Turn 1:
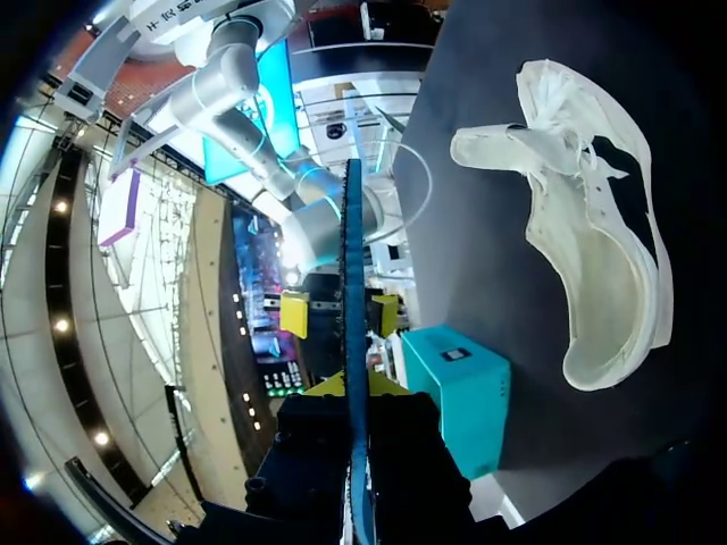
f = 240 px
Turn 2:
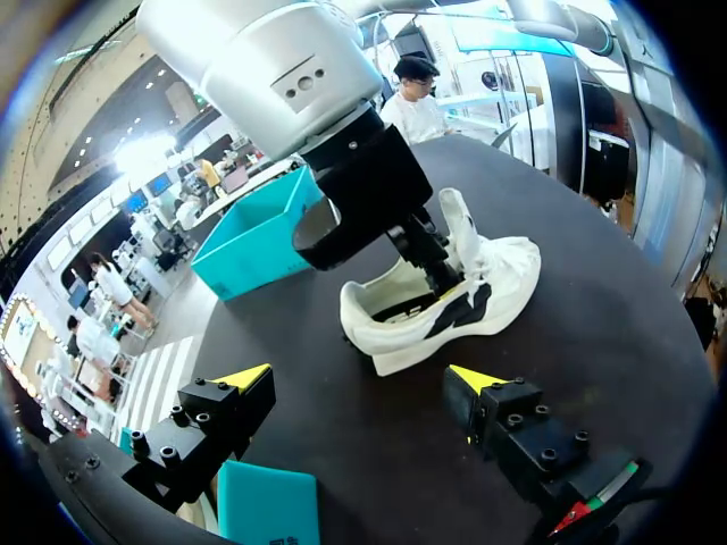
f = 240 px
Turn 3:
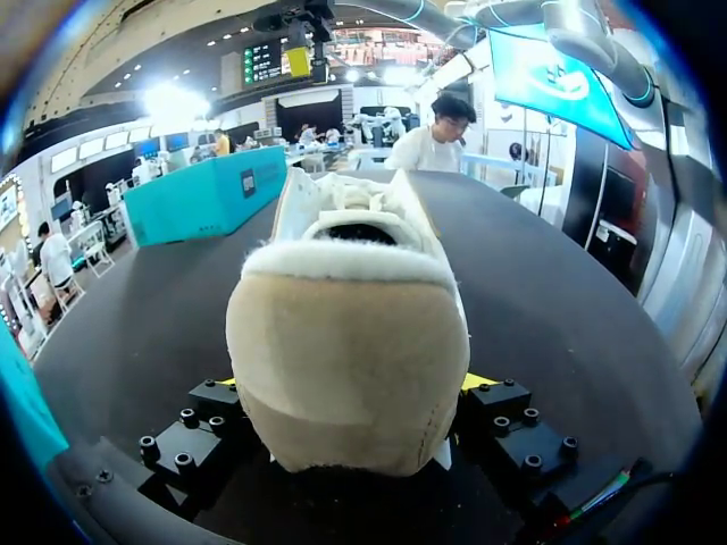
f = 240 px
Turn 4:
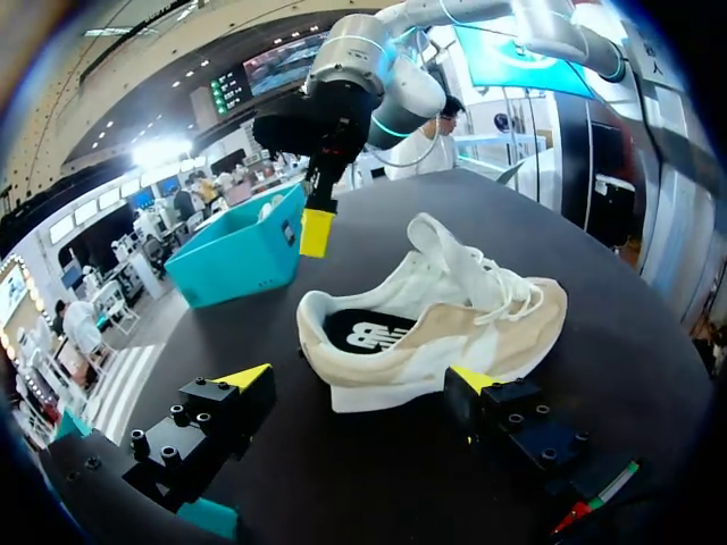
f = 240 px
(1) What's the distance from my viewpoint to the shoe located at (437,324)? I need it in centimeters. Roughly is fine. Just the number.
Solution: 16
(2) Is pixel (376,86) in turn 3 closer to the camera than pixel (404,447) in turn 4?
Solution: Nope
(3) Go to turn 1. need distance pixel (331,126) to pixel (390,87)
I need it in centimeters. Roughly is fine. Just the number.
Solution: 203
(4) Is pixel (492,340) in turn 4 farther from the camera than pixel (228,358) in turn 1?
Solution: Nope
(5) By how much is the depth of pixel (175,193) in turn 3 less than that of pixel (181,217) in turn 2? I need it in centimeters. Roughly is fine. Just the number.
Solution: 348
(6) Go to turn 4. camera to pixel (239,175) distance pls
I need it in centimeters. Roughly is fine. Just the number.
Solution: 430
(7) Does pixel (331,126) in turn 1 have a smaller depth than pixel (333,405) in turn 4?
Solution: Nope
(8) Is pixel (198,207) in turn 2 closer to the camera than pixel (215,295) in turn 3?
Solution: Nope
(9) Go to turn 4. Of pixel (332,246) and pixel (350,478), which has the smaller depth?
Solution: pixel (350,478)
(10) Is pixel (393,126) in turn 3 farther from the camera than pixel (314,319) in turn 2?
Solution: Yep
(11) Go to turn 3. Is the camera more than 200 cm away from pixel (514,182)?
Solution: Yep
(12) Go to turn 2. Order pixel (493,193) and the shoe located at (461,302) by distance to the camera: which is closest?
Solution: shoe located at (461,302)
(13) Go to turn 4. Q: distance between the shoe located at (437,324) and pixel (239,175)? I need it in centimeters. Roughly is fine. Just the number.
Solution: 539
